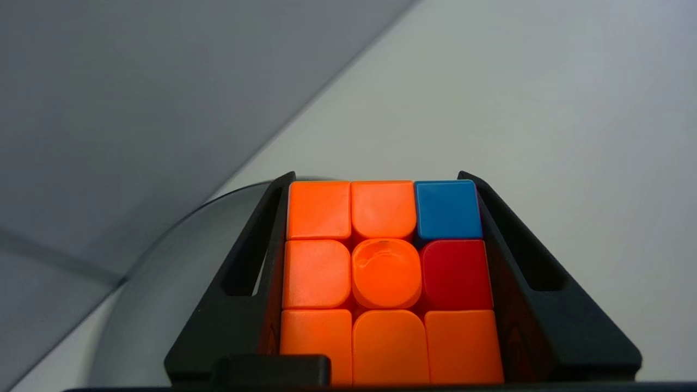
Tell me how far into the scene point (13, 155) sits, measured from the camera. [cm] 16.9
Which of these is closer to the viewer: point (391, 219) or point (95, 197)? point (391, 219)
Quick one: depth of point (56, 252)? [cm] 21.0
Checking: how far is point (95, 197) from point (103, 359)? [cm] 9.9
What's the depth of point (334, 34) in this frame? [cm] 30.5
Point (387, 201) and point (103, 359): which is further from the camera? point (103, 359)
